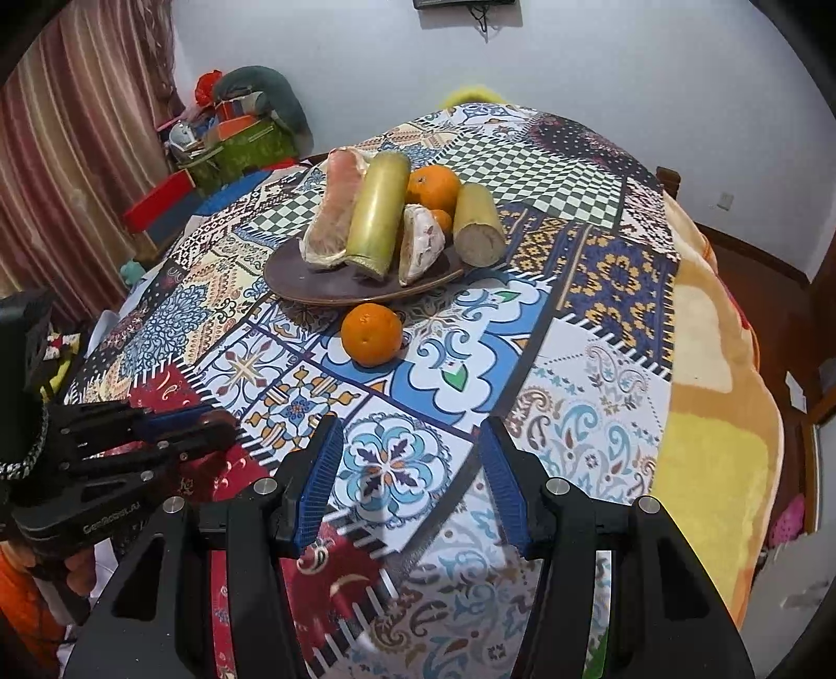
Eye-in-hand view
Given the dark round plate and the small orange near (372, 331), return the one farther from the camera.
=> the dark round plate
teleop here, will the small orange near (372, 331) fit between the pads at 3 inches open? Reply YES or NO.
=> YES
